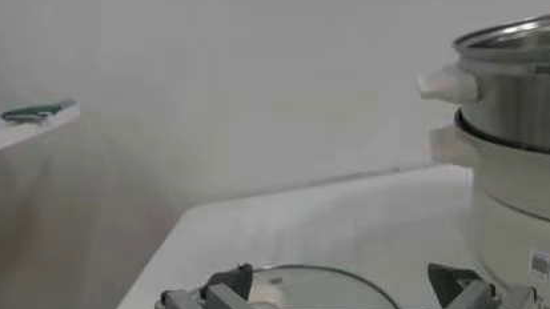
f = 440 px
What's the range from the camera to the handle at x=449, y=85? 14.3 inches.
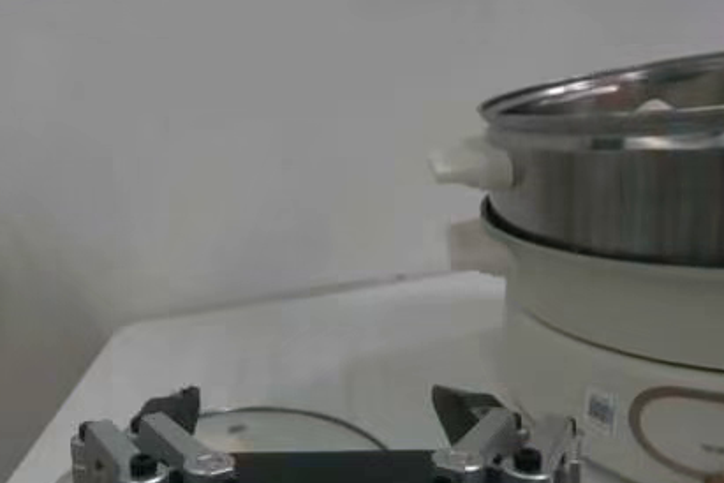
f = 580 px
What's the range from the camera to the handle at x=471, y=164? 13.9 inches.
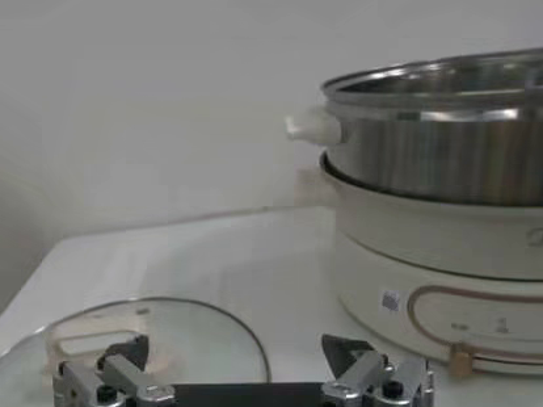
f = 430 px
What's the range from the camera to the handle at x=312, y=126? 14.4 inches.
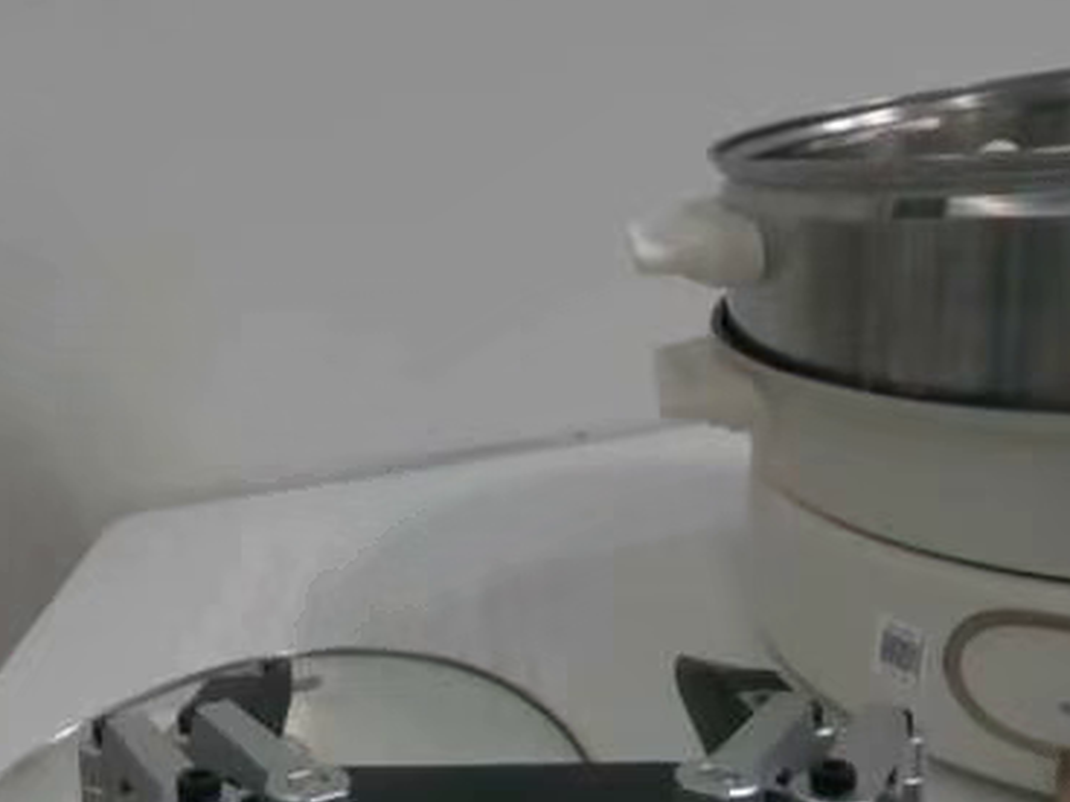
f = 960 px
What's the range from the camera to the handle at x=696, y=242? 13.8 inches.
